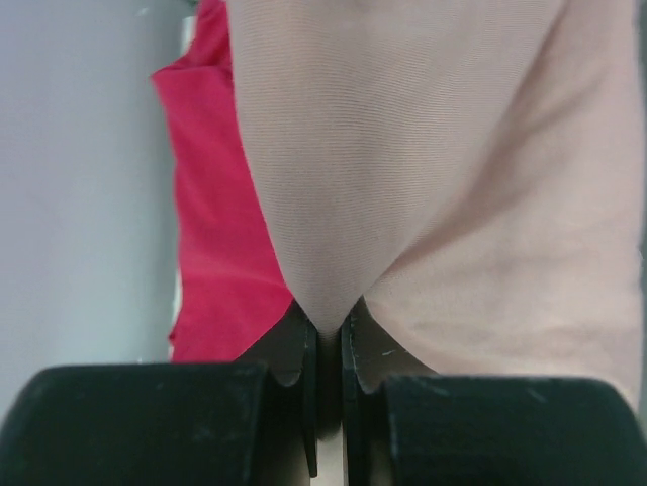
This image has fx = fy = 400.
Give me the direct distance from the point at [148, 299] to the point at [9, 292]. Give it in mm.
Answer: 117
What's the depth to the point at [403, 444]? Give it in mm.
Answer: 31
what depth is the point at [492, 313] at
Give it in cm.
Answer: 20
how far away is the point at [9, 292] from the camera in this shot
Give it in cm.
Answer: 24
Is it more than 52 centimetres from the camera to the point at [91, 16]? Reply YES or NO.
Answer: NO
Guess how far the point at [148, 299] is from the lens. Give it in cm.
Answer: 35
